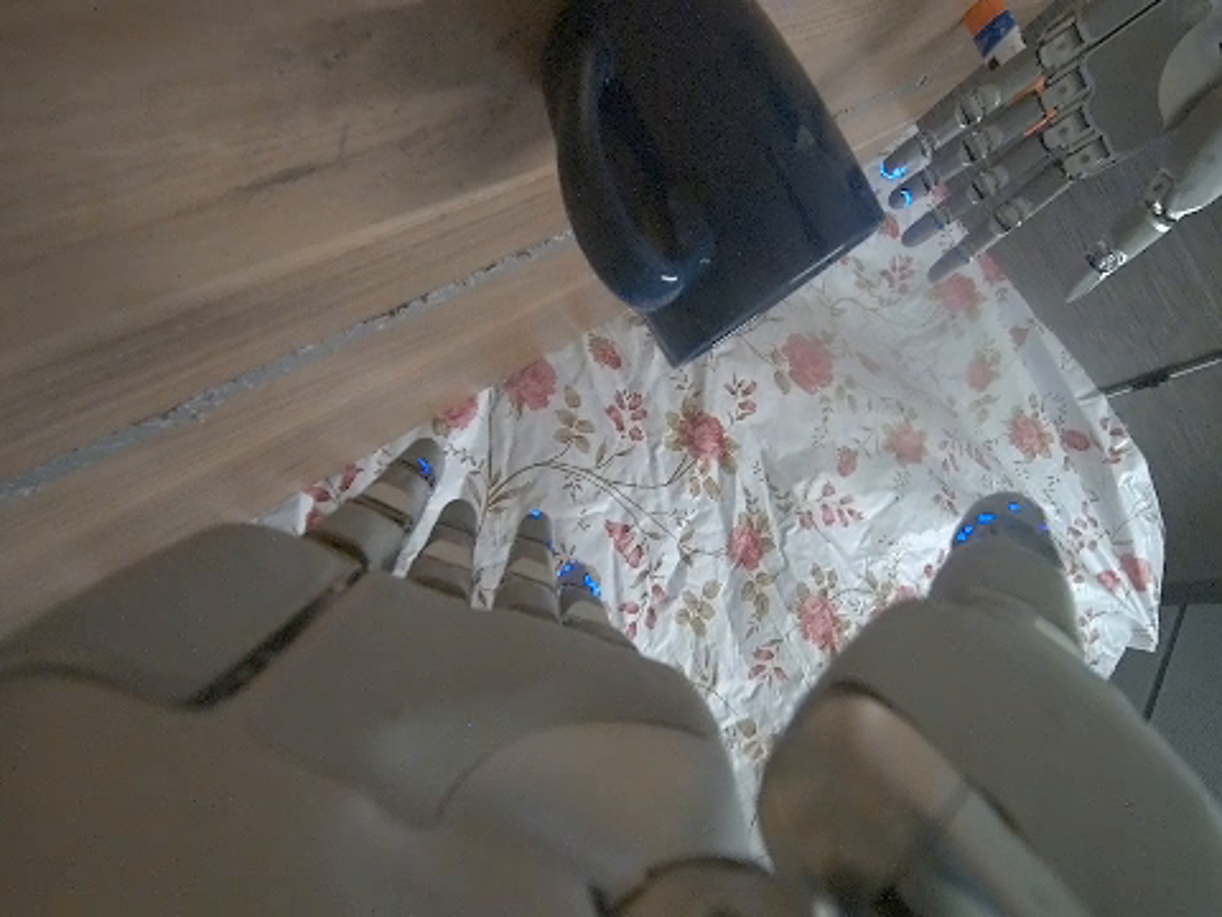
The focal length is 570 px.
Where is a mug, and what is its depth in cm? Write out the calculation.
Position in the image: (703, 141)
Edges: (569, 220), (800, 66)
Span in the image = √((800 - 569)² + (220 - 66)²) = 278 px
Physical span ≈ 7.7 cm
Distance from the camera = focal length · physical span / span in the image = 570 · 7.7 / 278 = 15.8 cm
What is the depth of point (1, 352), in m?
0.16
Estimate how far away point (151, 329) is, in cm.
18.9
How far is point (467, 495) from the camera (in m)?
0.56
